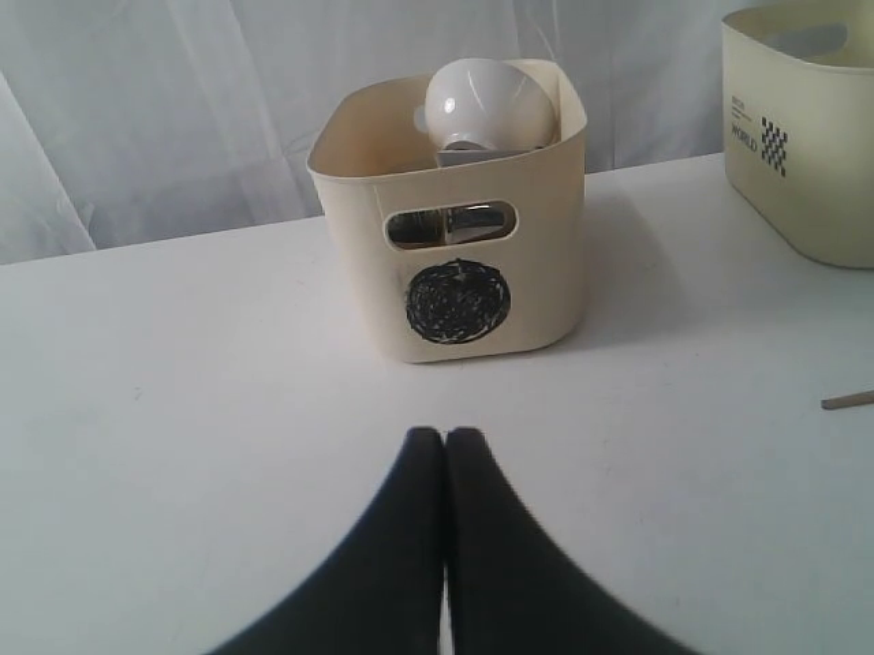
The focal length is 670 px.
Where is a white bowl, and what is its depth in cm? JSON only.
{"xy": [484, 103], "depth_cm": 50.9}
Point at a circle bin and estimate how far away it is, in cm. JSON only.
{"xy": [441, 300], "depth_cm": 42.5}
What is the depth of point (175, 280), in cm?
65.3
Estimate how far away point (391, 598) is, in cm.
6.8
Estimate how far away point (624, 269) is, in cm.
53.2
